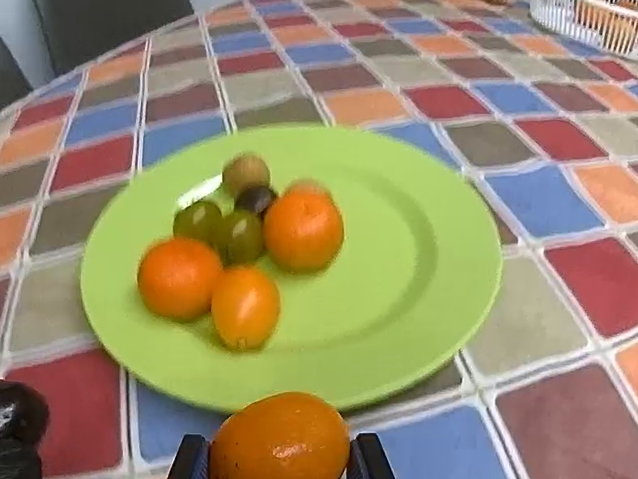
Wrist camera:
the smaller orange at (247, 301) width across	2.9 centimeters
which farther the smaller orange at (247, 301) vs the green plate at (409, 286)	The green plate
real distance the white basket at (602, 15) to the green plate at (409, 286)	61.0 centimeters
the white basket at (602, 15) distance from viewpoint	49.5 centimeters
